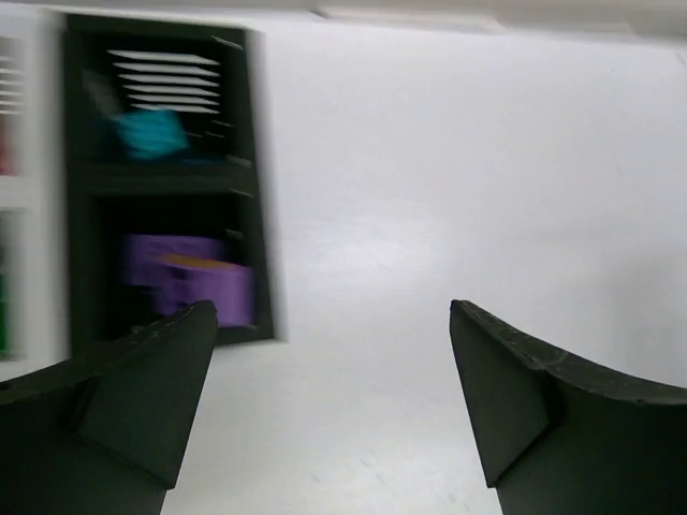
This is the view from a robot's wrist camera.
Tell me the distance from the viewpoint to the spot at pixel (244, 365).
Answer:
34.7cm
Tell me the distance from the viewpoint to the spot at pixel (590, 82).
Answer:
50.3cm
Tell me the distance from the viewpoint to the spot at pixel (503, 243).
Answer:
43.6cm
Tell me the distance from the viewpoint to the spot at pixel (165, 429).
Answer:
11.0cm
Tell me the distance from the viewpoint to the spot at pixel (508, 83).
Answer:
46.7cm
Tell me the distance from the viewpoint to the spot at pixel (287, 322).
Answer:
36.2cm
